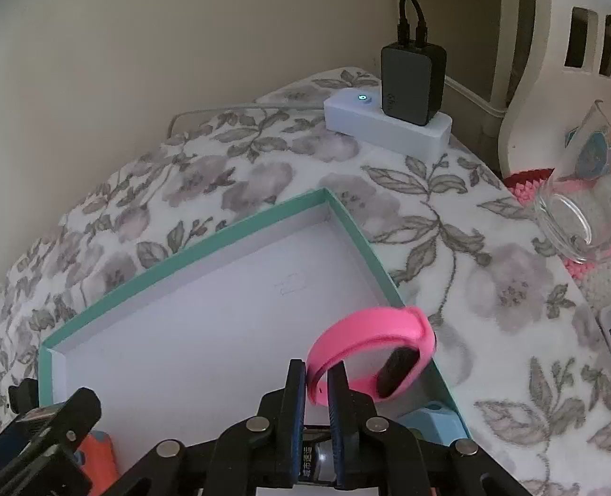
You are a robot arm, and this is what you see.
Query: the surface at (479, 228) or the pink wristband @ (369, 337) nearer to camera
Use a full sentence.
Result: When the surface at (479, 228) and the pink wristband @ (369, 337) are compared by distance to the camera, the closer is the pink wristband @ (369, 337).
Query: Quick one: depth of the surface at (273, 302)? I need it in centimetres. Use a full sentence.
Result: In camera coordinates, the surface at (273, 302) has a depth of 18.3 cm.
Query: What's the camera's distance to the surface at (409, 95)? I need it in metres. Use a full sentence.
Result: The surface at (409, 95) appears at a camera distance of 0.197 m.
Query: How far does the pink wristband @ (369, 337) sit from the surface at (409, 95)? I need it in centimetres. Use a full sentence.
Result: The Euclidean distance from the surface at (409, 95) to the pink wristband @ (369, 337) measures 19.1 cm.
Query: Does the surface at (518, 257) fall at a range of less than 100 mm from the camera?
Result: no
